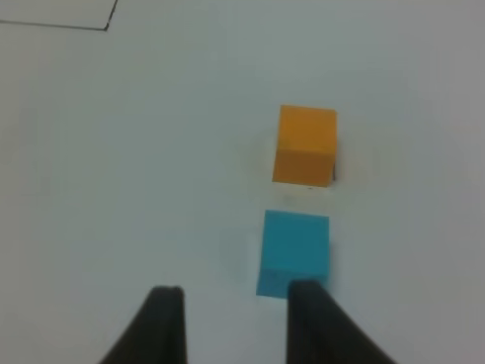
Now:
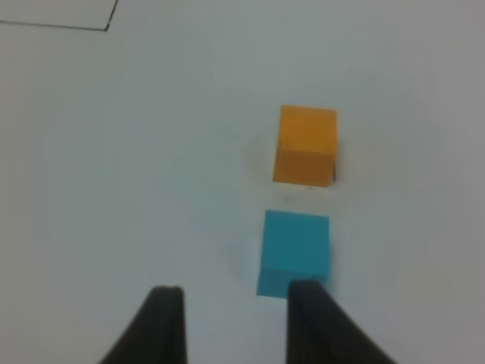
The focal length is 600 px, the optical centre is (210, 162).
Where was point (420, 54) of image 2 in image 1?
[420, 54]
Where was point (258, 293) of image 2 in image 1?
[257, 293]
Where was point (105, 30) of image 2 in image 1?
[104, 29]
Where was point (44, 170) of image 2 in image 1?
[43, 170]
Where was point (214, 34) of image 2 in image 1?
[214, 33]
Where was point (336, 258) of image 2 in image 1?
[336, 258]
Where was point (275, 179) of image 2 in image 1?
[274, 179]
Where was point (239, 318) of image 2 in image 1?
[238, 319]
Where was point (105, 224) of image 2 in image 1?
[104, 224]
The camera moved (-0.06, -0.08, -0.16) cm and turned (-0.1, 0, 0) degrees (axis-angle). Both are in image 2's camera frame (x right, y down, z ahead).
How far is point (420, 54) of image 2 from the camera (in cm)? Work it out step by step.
Match in image 1: (420, 54)
Lens distortion: small
With the camera's turn undone = (420, 54) rotated by (0.1, 0, 0) degrees = (420, 53)
Shift in y = 53 − 54 = -1 px, too small to triangulate
Depth ≈ 52.5 cm
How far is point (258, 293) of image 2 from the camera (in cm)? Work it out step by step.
Match in image 1: (257, 293)
Lens distortion: small
With the camera's turn undone = (257, 293) rotated by (0.1, 0, 0) degrees = (257, 292)
Shift in x = 257 − 258 = -1 px, too small to triangulate
Depth ≈ 38.3 cm
